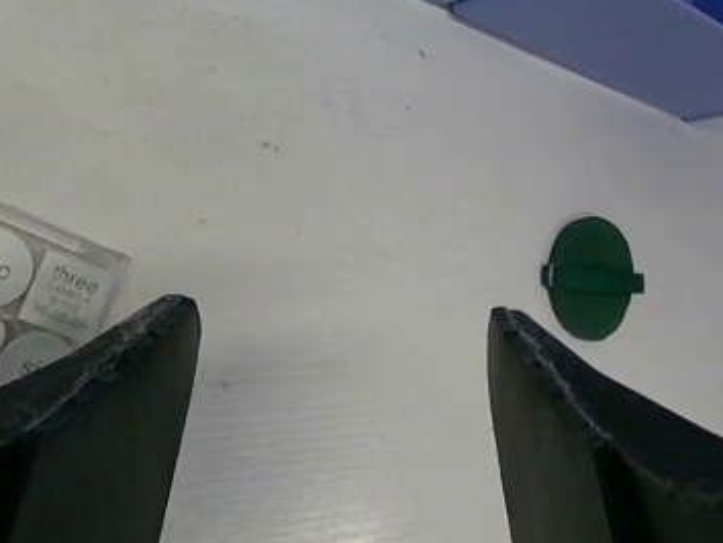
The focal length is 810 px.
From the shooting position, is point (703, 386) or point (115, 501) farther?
point (703, 386)

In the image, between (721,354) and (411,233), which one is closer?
(411,233)

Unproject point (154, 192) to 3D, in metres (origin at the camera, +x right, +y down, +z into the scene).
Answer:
(-0.061, -0.023, 0.238)

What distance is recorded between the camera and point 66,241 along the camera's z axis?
22.0 cm

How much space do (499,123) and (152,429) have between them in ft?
0.767

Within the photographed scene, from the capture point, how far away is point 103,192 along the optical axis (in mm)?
229

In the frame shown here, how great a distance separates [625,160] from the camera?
37.0cm

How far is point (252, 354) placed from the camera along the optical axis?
25.6 cm

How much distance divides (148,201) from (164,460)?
0.122 meters

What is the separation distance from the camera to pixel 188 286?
244mm

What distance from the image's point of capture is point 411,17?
0.977 ft

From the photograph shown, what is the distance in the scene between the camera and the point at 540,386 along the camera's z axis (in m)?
0.103

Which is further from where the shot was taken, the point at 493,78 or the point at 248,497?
the point at 493,78

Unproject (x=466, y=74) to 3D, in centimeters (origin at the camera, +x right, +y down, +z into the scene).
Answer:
(4.2, -7.8, 31.4)

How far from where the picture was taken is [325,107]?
274 millimetres

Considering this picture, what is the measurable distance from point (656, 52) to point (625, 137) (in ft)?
0.193

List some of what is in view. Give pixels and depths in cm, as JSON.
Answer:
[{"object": "dark green compact", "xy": [595, 278], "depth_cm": 34.4}]

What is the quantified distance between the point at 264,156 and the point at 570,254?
0.148m
